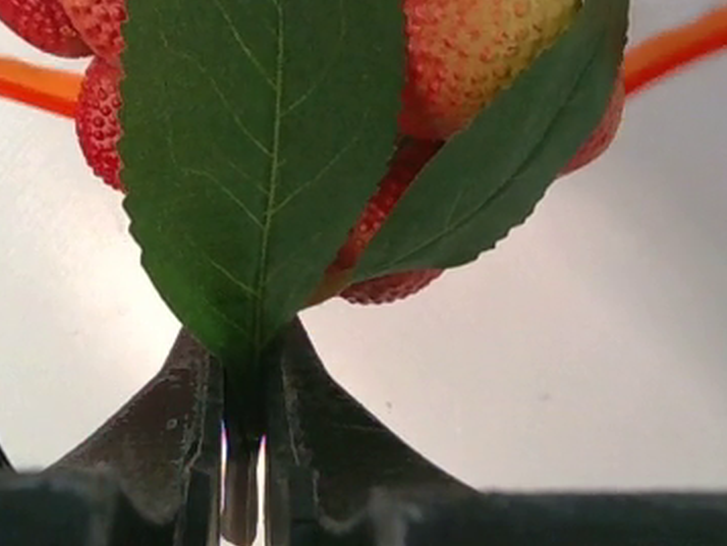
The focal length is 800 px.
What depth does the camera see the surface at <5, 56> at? 33.8 cm.
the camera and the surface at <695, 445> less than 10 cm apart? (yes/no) No.
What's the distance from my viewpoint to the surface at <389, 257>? 13.1 cm.
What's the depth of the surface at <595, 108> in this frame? 13.0 cm.
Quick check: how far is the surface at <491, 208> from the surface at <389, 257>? 1.8 cm.
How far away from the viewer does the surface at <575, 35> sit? 12.2 cm.
